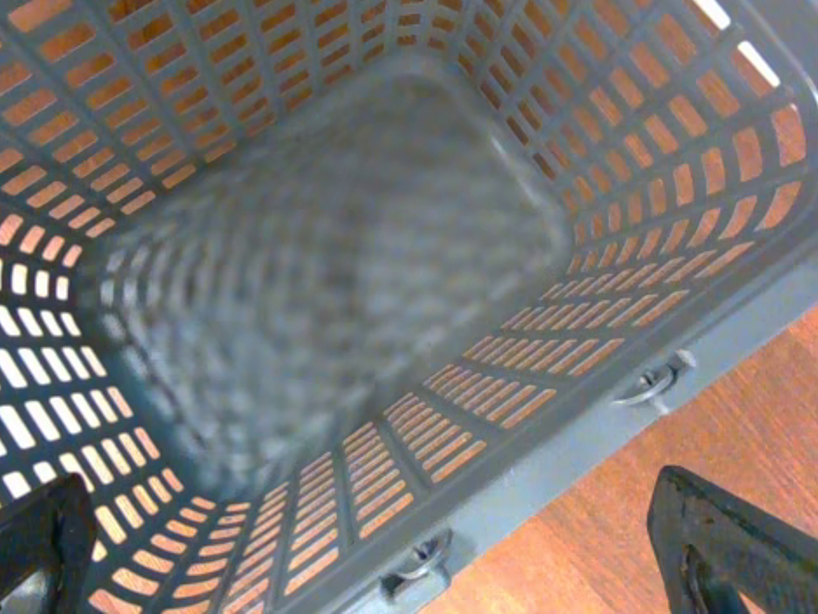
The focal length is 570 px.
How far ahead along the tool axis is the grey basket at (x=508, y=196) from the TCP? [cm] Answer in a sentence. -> The grey basket at (x=508, y=196) lies ahead of the gripper tips, along the gripper axis, by 38.5 cm.
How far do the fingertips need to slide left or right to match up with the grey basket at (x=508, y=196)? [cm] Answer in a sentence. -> The left/right displacement of the grey basket at (x=508, y=196) relative to the tool tip is 10.7 cm right.
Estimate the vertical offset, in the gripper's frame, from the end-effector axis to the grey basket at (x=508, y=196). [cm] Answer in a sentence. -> In the end effector's frame, the vertical correction needed to align with the grey basket at (x=508, y=196) is 5.5 cm down.
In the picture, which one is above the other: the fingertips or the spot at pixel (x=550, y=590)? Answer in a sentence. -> In the picture, the fingertips are above the spot at pixel (x=550, y=590).
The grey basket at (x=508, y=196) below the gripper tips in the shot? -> No.
